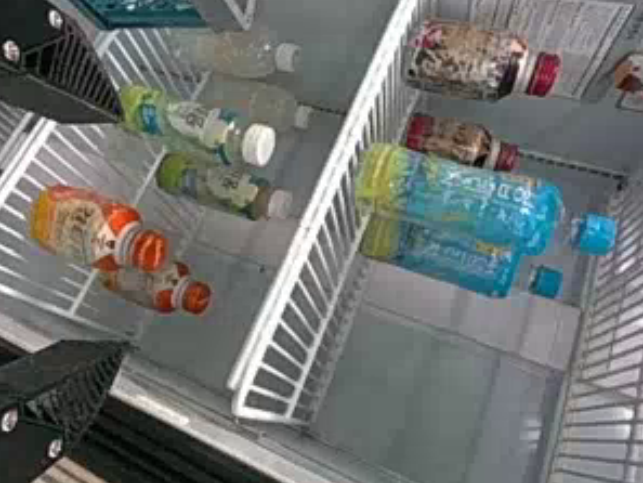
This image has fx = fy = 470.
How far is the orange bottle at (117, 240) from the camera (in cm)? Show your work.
Real size: about 13.8 cm
Endpoints: (33, 206), (164, 259)
Apparent size = sqrt((164 - 33)^2 + (259 - 206)^2) = 141 px
Distance = focal length * real size / apparent size = 470 * 13.8 / 141 = 46.0 cm
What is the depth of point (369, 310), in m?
0.652
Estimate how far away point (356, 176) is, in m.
0.411
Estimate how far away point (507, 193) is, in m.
0.371
